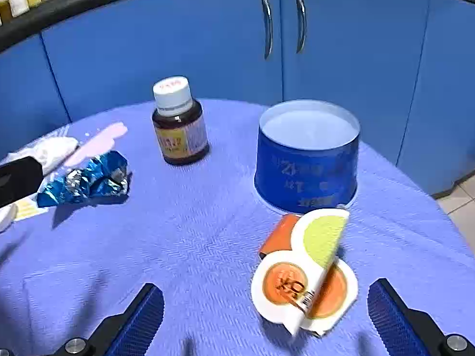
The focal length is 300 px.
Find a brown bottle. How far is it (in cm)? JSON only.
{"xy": [179, 123], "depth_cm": 22.4}
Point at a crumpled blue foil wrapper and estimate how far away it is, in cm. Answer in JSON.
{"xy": [88, 181], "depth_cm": 21.0}
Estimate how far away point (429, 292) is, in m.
0.16
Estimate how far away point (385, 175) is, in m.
0.23
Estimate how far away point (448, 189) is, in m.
1.02
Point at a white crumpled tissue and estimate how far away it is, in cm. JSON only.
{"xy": [49, 151], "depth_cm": 25.4}
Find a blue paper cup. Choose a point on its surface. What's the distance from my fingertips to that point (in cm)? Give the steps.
Where the fingertips would meet: pixel (267, 285), depth ≈ 12.9 cm
Blue paper cup: pixel (307, 156), depth ≈ 17.5 cm
Forward = object depth − fingertip depth = 17.5 − 12.9 = 4.6 cm
Right of the fingertips ≈ 2.4 cm
Down from the fingertips ≈ -6.5 cm
Total distance = √(forward² + right² + down²) = √(4.6² + 2.4² + (-6.5)²) = 8.3 cm
